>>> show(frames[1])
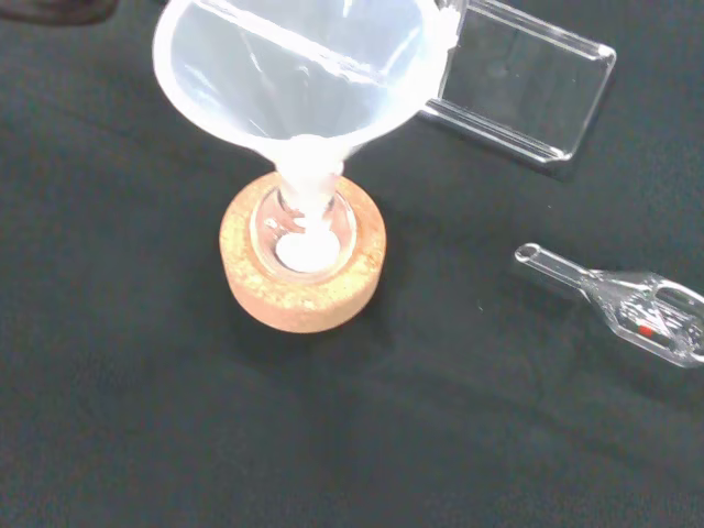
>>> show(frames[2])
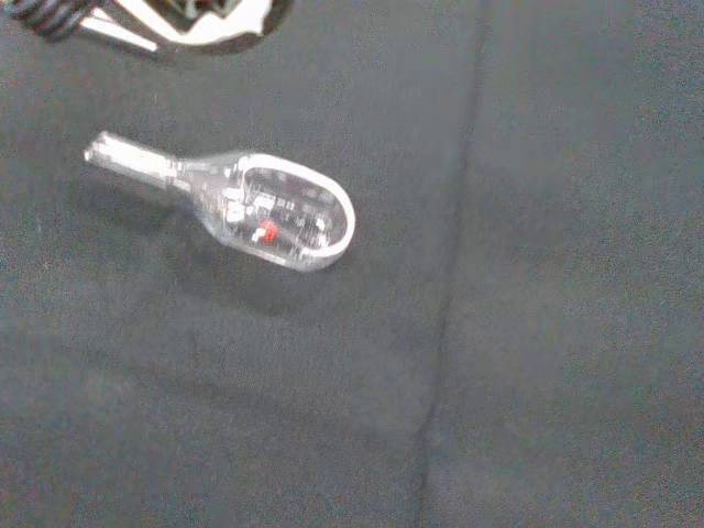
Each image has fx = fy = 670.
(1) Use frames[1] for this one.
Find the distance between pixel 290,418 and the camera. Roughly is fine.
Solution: Estimated at 31 cm.
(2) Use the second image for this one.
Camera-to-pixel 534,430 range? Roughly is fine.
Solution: Depth: 25 cm.
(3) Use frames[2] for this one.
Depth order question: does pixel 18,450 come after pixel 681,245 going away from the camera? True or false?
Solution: false
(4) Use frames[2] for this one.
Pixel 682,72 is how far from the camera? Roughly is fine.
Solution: It's roughly 37 cm from the lens.
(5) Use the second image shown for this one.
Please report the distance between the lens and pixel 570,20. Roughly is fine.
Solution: Roughly 37 cm from the viewpoint.
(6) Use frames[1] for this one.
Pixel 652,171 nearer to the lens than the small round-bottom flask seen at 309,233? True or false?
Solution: false
